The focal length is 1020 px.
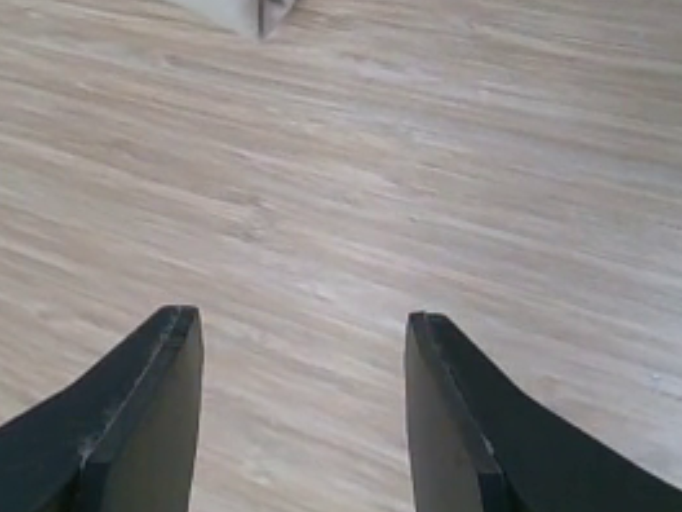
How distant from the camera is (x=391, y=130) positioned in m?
0.296

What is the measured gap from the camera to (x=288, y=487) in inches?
13.71

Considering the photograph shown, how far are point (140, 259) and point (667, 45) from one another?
193mm

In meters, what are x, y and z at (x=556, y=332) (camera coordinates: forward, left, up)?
(0.285, -0.060, -0.021)

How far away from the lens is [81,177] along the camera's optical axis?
0.362 metres

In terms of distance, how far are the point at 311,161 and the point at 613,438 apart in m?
0.119

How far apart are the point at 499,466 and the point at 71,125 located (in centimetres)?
30.0

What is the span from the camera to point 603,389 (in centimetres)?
28.2

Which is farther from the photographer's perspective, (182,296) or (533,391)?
(182,296)

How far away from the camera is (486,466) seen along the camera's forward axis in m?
0.087

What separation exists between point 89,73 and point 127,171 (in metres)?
0.037

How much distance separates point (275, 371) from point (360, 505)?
0.170 ft

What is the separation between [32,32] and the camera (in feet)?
1.176

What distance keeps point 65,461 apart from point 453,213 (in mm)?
215

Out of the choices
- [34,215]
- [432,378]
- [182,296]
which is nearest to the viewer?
[432,378]

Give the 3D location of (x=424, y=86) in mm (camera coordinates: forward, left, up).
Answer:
(286, -24, 48)

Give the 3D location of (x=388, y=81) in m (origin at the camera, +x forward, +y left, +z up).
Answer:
(0.292, -0.014, 0.051)

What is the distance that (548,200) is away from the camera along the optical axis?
0.277 m

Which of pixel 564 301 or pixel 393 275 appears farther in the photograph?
pixel 393 275

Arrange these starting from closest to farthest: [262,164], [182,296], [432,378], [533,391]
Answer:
[432,378] → [533,391] → [262,164] → [182,296]

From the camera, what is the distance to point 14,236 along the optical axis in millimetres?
387

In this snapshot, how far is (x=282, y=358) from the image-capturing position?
336mm

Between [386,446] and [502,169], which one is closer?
[502,169]
